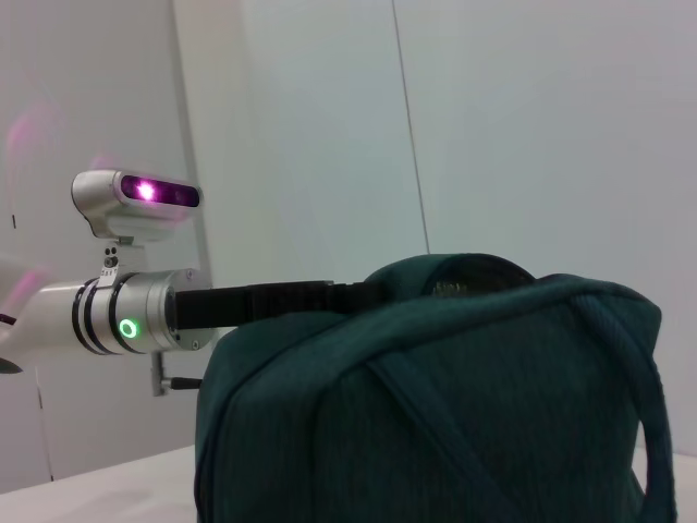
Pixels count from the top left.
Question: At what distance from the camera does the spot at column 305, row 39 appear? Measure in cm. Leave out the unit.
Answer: 100.9

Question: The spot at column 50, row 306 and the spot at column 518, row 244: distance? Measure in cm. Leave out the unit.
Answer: 46.5

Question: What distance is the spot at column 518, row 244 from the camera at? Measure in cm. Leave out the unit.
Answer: 71.6

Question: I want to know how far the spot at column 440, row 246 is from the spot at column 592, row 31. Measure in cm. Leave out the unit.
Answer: 30.9

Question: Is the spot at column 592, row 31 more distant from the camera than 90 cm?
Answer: no

